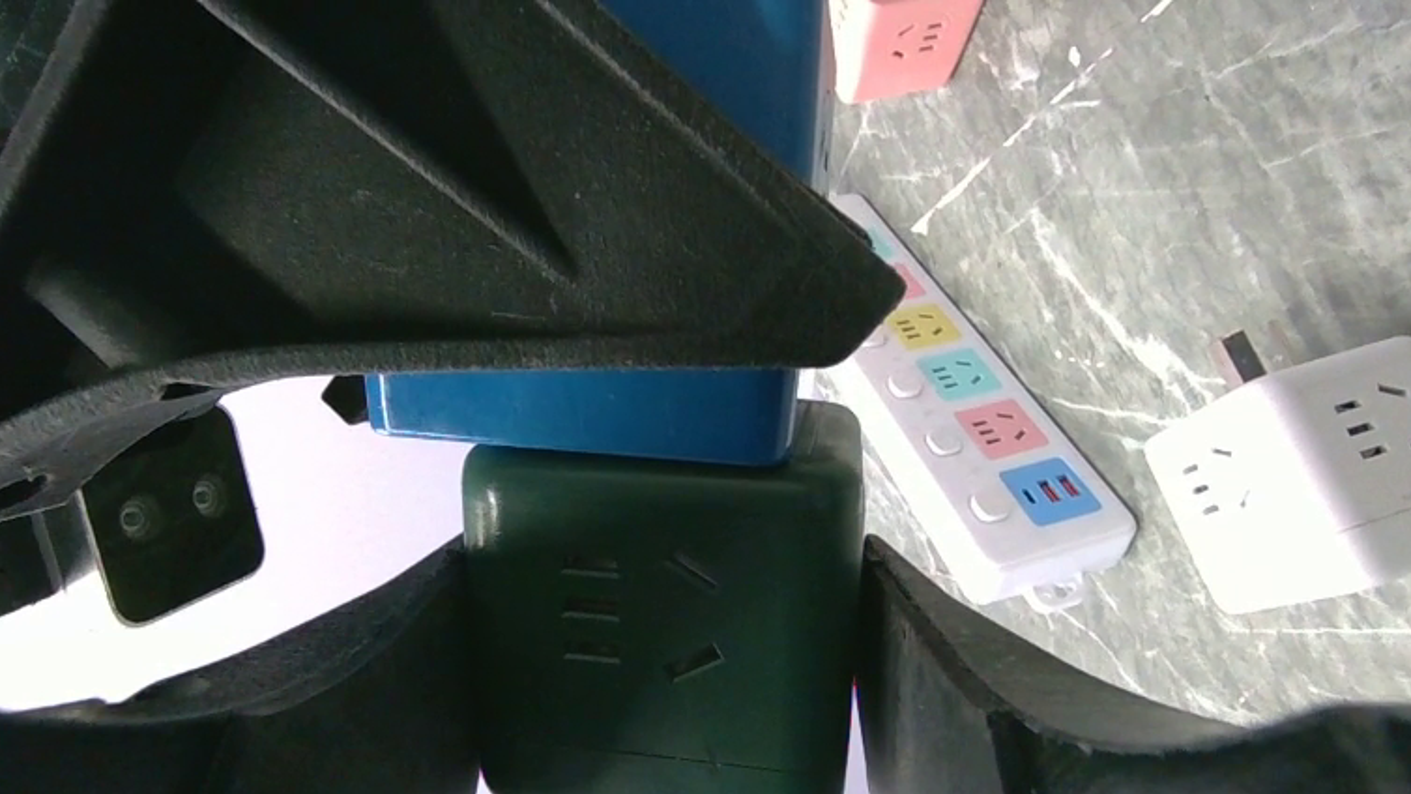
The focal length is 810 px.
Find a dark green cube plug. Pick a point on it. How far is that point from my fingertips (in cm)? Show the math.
Where the fingertips would meet: at (683, 549), depth ≈ 14.9 cm
Dark green cube plug: at (667, 572), depth ≈ 10.9 cm
Ahead = object depth − fingertip depth = 10.9 − 14.9 = -4.0 cm
Right of the fingertips ≈ -0.1 cm
Down from the fingertips ≈ -0.2 cm
Distance = √(ahead² + right² + down²) = √((-4.0)² + (-0.1)² + (-0.2)²) = 4.0 cm
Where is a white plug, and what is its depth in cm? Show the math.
Position in the image: (1333, 478)
Edges: (1292, 367), (1369, 586)
Apparent span = √((1369 − 1292)² + (586 − 367)²) = 232 px
Physical span ≈ 5.7 cm
Distance = focal length × physical span ÷ apparent span = 810 × 5.7 ÷ 232 = 19.9 cm
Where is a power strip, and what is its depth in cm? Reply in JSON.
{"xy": [1030, 525], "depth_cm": 35.1}
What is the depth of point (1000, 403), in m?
0.403
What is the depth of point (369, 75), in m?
0.085
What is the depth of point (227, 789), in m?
0.062
